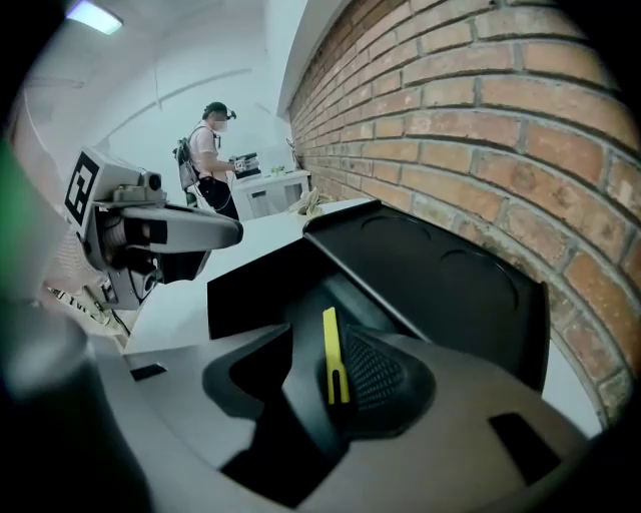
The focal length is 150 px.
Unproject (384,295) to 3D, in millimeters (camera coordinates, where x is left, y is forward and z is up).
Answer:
(-44, 102, -29)

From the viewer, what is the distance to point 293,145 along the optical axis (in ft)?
4.925

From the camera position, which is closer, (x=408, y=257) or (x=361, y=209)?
(x=408, y=257)

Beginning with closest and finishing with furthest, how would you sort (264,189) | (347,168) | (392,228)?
(392,228) < (347,168) < (264,189)

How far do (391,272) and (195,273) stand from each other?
7.78 inches

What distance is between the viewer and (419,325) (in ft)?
0.265

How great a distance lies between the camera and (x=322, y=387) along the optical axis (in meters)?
0.106

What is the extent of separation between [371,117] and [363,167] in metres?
0.162

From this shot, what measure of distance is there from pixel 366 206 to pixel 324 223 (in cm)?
7.4

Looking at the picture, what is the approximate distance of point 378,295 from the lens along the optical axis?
103mm

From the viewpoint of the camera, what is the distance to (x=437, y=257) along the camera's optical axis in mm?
124

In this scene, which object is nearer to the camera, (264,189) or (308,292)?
(308,292)

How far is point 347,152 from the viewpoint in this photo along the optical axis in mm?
523

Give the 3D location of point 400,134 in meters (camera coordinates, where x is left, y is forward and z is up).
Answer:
(-0.179, 0.273, 0.278)

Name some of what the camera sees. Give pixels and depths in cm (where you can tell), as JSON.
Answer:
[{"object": "knife", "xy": [330, 342], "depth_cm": 13.0}, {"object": "person", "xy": [208, 151]}]

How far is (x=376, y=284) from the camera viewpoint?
0.111m

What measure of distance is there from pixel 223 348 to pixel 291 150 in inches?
56.30

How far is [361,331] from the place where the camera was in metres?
0.087
